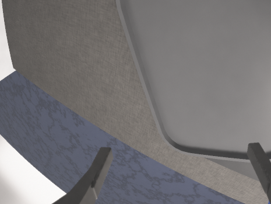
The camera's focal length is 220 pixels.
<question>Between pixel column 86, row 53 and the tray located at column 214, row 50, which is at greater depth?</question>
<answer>pixel column 86, row 53</answer>
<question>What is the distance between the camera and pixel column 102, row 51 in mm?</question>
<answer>about 332 millimetres</answer>
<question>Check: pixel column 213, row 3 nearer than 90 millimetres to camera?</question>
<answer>no</answer>
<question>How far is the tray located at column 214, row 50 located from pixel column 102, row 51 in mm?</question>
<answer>about 173 millimetres</answer>
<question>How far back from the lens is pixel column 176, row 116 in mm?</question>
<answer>about 321 millimetres</answer>
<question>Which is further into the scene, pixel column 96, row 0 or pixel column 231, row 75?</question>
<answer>pixel column 96, row 0</answer>
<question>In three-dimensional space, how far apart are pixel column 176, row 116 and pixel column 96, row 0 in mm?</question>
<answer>about 204 millimetres</answer>
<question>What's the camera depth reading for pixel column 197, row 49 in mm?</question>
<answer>about 241 millimetres</answer>
